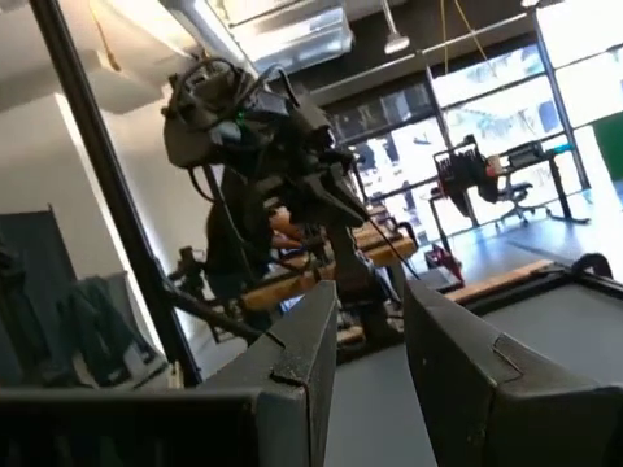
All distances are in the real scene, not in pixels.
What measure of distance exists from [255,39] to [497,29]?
2693mm

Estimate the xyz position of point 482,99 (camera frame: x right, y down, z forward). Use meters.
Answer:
(1.943, -1.529, 4.688)

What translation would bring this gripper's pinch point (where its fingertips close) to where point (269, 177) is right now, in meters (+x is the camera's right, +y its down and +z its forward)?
(-0.061, -0.078, 0.341)

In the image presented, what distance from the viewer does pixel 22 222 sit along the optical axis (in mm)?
3280

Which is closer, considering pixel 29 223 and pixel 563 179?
pixel 29 223

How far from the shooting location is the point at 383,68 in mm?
4788

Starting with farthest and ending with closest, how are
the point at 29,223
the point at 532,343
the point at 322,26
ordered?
the point at 322,26, the point at 29,223, the point at 532,343

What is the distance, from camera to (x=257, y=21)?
13.109ft

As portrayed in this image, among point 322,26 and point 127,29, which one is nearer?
point 127,29

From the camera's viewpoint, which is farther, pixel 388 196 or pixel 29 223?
pixel 388 196

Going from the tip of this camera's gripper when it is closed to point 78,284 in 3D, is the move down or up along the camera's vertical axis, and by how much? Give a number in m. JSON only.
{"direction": "down", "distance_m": 0.257}

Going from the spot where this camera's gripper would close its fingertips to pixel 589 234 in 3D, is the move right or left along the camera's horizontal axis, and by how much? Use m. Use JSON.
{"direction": "right", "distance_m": 2.426}

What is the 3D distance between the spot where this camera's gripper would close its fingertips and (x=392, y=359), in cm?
61.8

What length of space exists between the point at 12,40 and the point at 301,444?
3992 millimetres

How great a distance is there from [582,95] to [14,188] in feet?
18.168

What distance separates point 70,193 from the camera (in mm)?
3575

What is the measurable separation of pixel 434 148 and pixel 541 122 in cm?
122.5

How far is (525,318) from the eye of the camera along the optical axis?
2.079 ft

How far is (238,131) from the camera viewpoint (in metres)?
0.463

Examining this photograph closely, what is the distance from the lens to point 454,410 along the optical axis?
7.1 centimetres

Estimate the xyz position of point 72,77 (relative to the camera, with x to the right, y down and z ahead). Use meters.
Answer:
(-0.419, -0.275, 0.768)

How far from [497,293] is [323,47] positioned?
426.1 cm

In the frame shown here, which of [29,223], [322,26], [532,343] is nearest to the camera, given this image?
[532,343]

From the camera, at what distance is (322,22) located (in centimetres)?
415.6

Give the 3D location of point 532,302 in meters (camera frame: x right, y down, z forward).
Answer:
(0.366, 0.115, 0.675)

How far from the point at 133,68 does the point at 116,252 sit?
161.6 cm

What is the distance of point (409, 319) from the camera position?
9.4 centimetres
